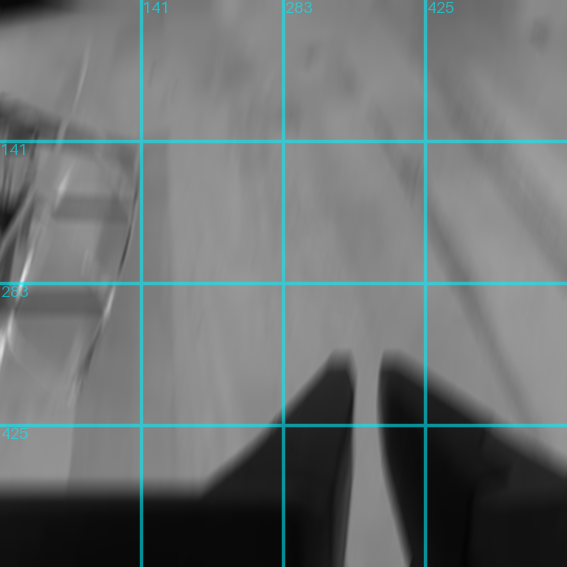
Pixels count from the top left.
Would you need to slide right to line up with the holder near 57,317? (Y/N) N
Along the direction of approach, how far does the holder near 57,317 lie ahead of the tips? About 6.0 inches
